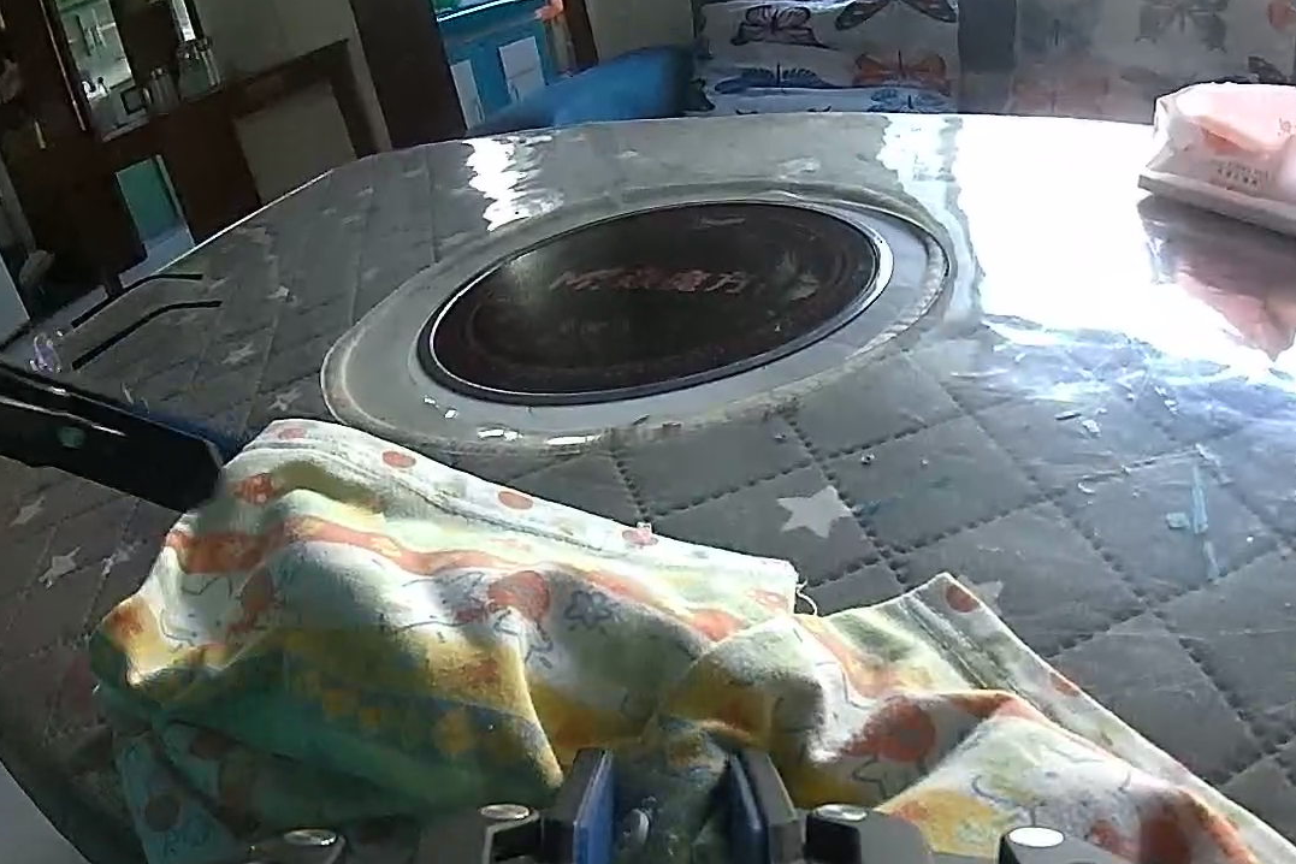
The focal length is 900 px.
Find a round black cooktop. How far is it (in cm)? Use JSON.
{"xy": [672, 295], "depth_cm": 42.0}
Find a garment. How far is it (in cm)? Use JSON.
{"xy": [371, 638], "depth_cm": 16.4}
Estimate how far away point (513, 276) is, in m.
0.487
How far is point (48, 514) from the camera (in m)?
0.391
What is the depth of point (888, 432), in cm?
29.1
